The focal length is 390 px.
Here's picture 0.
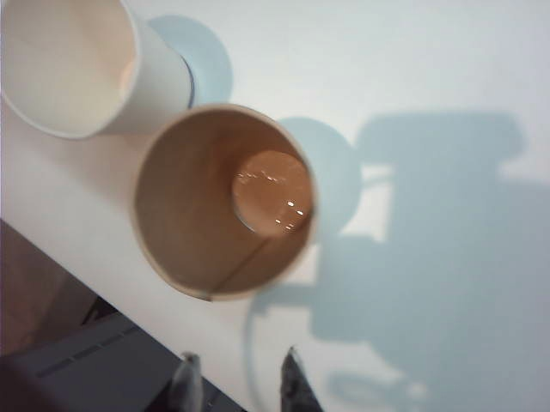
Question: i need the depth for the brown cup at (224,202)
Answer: It's about 23.0 cm away.

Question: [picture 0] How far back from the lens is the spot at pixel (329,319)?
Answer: I'd say 23.6 cm.

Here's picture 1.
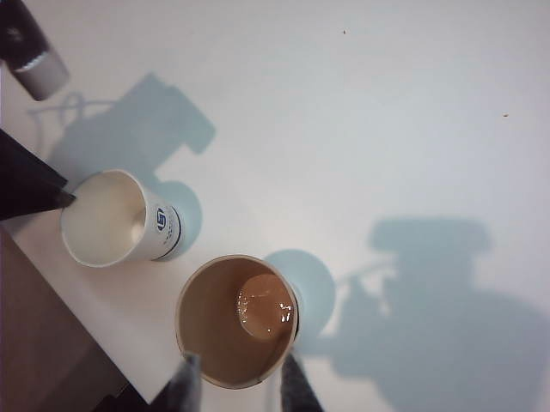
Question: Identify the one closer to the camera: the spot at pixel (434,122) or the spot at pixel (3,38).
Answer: The spot at pixel (3,38) is in front.

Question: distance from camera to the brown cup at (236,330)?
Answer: Close to 30.2 cm.

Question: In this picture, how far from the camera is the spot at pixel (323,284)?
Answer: Its depth is about 33.6 cm.

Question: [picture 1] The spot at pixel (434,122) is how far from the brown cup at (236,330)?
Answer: They're about 24.3 cm apart.

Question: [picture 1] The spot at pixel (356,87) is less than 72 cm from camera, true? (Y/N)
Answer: Y

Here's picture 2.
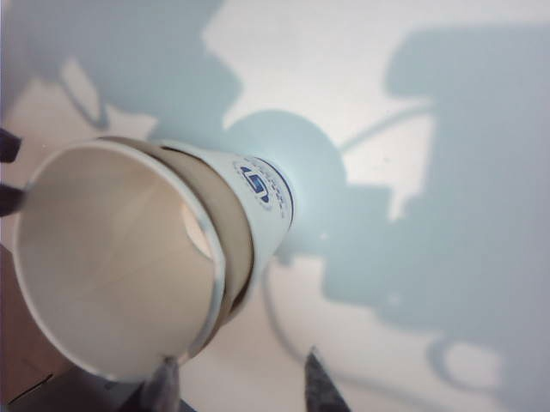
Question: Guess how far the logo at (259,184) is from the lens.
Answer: Roughly 15.5 cm from the viewpoint.

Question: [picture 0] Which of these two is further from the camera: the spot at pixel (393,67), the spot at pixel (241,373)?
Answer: I'd go with the spot at pixel (241,373).

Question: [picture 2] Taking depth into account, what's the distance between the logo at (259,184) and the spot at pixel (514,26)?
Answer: My estimate is 12.9 cm.

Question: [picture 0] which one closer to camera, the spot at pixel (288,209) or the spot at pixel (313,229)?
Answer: It looks like the spot at pixel (313,229) is nearer.

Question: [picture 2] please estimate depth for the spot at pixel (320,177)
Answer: About 20.6 cm from the camera.

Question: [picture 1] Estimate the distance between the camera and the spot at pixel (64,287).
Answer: Close to 38.4 cm.

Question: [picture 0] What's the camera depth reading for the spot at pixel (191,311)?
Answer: 25.5 cm, roughly.

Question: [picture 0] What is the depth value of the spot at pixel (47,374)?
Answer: The camera is 54.3 cm from the spot at pixel (47,374).

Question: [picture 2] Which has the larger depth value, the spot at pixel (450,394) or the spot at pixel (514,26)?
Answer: The more distant is the spot at pixel (450,394).

